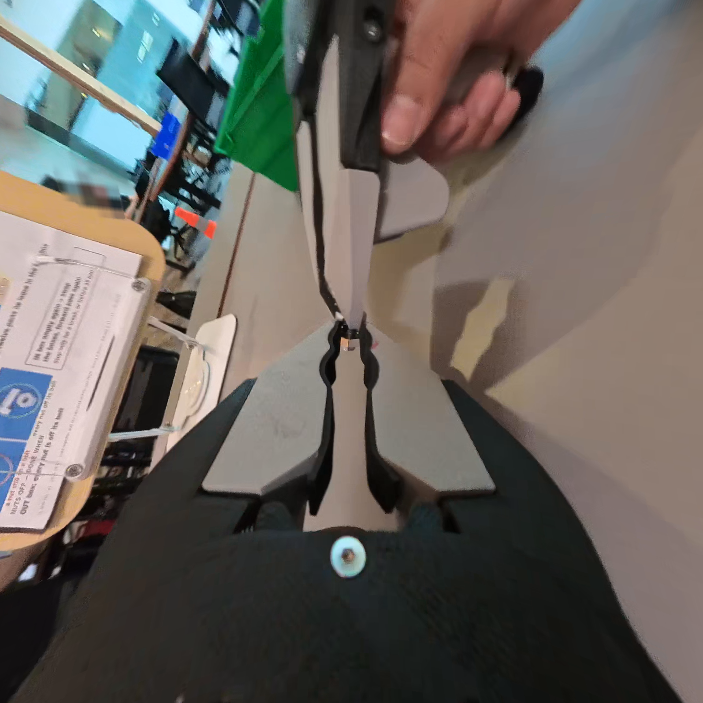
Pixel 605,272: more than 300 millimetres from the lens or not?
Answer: No
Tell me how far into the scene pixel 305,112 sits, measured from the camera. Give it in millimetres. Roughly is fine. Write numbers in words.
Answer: One hundred forty-two millimetres
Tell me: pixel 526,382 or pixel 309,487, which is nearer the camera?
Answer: Pixel 309,487
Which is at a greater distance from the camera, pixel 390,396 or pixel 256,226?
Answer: Pixel 256,226
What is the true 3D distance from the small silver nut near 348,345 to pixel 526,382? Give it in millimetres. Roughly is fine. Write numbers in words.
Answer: Eighty-nine millimetres
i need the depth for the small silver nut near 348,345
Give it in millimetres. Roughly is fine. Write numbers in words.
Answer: One hundred fifty millimetres
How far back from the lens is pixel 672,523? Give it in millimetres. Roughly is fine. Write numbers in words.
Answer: One hundred one millimetres
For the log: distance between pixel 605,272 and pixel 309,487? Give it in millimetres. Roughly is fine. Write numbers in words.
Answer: One hundred fifty-six millimetres
